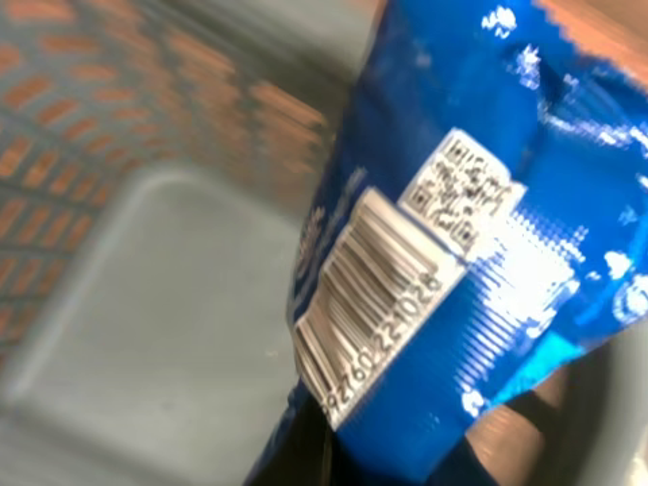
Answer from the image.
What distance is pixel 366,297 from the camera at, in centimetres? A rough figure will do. ~6 centimetres
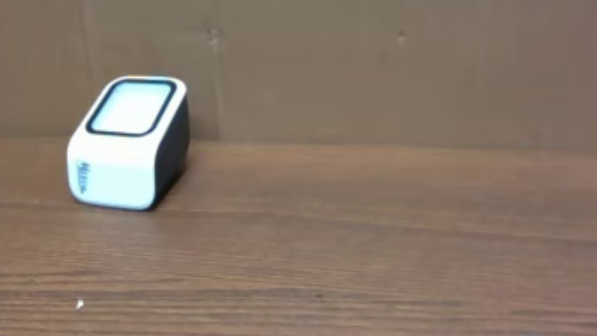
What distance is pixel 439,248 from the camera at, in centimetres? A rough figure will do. ~46 centimetres
